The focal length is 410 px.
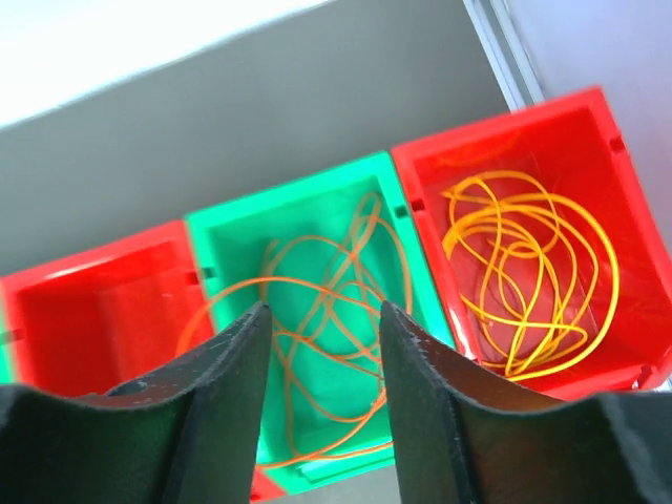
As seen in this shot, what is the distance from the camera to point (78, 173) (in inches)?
12.92

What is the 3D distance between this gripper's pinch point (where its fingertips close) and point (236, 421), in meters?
0.062

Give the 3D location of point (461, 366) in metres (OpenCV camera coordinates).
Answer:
(0.027, 0.024, 0.088)

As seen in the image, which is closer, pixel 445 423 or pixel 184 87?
pixel 445 423

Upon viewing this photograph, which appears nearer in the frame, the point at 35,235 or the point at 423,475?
the point at 423,475

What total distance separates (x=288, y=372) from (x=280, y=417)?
3.7cm

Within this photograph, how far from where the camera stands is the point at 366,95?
31.6 cm

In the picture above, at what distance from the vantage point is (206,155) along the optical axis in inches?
12.65

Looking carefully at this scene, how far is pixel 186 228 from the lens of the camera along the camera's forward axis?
0.771 feet

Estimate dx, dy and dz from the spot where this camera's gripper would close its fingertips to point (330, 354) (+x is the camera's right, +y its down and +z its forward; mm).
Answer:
(0, 51, 148)

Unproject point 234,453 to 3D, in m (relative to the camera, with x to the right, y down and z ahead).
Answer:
(-0.022, 0.044, 0.090)

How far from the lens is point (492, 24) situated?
327 millimetres

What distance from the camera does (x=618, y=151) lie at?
221 millimetres

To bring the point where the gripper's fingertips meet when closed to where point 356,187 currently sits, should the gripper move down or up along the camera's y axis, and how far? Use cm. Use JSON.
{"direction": "up", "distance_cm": 6.0}

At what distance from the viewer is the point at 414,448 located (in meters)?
0.091

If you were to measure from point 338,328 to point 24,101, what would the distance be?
12.61 inches

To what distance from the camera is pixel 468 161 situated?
267mm

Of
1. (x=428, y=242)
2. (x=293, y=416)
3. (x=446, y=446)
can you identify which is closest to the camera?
(x=446, y=446)

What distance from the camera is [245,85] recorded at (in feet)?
1.064

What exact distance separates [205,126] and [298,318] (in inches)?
6.61

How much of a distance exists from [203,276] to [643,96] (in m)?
0.289

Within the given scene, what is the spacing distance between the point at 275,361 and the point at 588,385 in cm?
20.1

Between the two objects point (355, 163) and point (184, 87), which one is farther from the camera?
point (184, 87)

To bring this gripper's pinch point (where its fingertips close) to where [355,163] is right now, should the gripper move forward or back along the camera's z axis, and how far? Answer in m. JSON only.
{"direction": "forward", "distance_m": 0.081}

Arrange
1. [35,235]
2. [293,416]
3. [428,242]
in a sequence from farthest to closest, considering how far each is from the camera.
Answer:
[35,235] > [293,416] > [428,242]

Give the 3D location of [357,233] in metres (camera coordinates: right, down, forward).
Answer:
(0.016, -0.016, 0.302)

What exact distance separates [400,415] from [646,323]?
0.679ft
